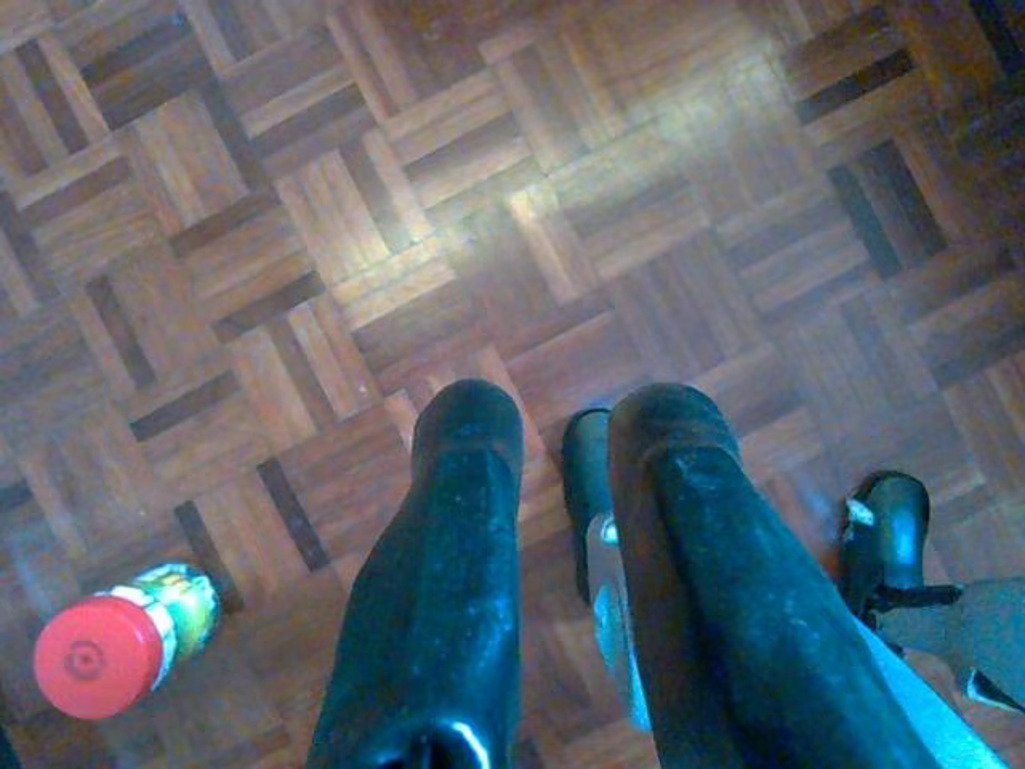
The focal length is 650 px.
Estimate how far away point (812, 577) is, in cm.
6.0
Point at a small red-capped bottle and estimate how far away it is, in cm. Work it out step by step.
Location: (112, 646)
Edge pixels: (104, 592), (153, 689)
Size in the image = sqrt((153 - 104)**2 + (689 - 592)**2) = 109 px
Real size ~ 9.6 cm
Depth = focal length * real size / size in the image = 650 * 9.6 / 109 = 57.2 cm
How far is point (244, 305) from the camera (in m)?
0.678
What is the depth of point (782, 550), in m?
0.062
